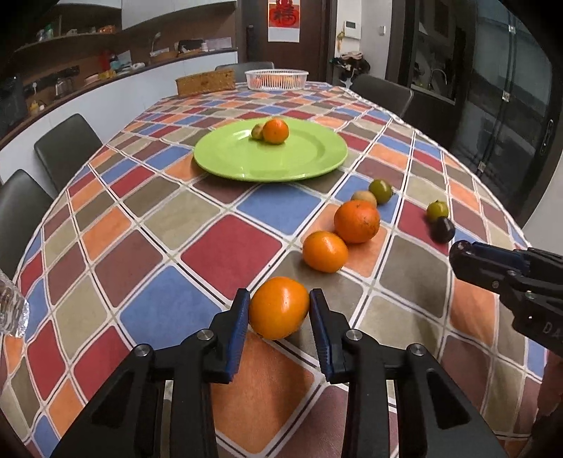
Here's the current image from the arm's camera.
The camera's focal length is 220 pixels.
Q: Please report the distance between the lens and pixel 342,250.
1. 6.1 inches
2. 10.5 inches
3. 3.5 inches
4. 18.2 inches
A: 1. 6.1 inches
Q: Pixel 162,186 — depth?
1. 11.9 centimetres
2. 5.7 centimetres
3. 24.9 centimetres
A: 3. 24.9 centimetres
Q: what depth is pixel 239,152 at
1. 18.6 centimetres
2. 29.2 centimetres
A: 2. 29.2 centimetres
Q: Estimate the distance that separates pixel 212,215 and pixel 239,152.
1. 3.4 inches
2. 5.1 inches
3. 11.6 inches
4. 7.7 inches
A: 2. 5.1 inches
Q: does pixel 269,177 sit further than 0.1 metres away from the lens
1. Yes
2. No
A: 1. Yes
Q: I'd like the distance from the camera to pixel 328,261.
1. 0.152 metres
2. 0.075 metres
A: 1. 0.152 metres
